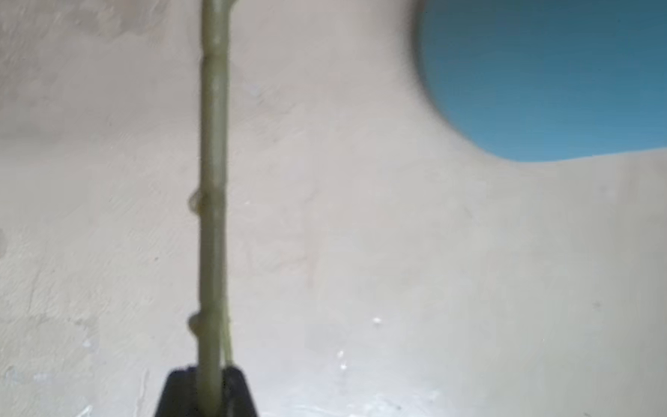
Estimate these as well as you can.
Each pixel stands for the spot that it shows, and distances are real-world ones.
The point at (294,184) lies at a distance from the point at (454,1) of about 4 inches.
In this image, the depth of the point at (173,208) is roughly 8 inches.
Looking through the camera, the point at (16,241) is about 7 inches away.
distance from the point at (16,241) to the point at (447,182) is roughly 8 inches
